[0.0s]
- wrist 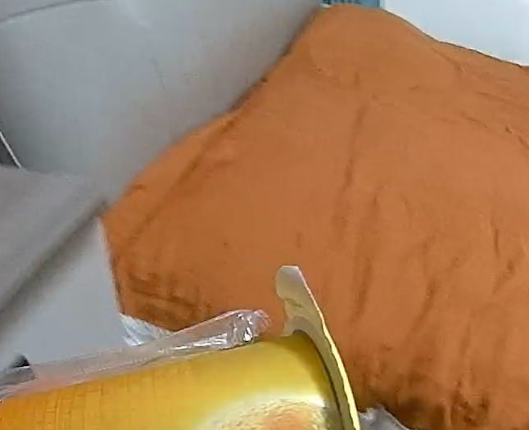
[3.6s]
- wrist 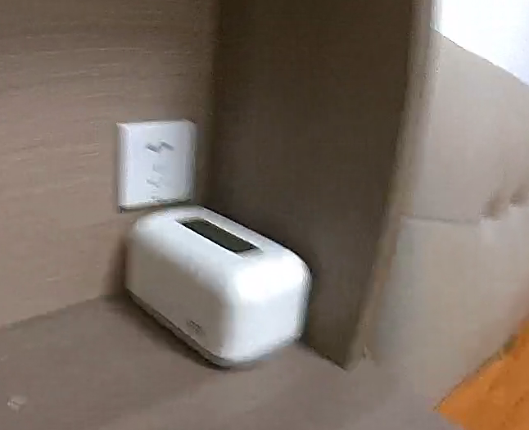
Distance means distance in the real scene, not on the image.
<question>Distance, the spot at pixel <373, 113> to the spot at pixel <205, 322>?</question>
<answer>approx. 23.1 centimeters</answer>
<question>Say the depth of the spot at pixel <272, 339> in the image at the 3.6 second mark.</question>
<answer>approx. 45.0 centimeters</answer>
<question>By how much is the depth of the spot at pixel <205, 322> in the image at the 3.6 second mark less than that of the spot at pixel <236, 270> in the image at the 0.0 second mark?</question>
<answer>27.3 centimeters</answer>
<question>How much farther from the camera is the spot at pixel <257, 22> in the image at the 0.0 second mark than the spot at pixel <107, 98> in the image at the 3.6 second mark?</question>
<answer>84.0 centimeters</answer>
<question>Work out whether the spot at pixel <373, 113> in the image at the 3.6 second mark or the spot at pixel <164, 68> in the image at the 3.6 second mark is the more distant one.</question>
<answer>the spot at pixel <164, 68> in the image at the 3.6 second mark</answer>
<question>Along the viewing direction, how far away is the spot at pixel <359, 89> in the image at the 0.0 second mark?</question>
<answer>approx. 128.8 centimeters</answer>
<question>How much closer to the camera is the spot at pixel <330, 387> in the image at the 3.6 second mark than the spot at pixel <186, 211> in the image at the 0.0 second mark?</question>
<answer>35.3 centimeters</answer>
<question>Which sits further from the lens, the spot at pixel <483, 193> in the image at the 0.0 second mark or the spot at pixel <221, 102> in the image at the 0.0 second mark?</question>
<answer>the spot at pixel <221, 102> in the image at the 0.0 second mark</answer>
